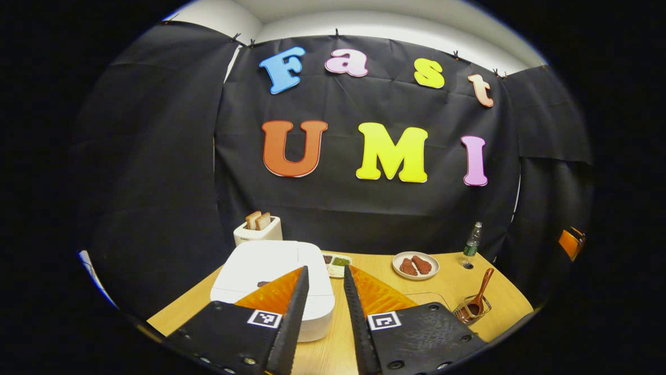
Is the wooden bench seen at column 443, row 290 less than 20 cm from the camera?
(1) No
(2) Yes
(1) No
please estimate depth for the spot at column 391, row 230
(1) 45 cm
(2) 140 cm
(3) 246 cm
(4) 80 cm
(4) 80 cm
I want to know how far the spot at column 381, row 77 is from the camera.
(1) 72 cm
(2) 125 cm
(1) 72 cm
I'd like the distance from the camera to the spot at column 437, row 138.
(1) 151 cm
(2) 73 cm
(2) 73 cm
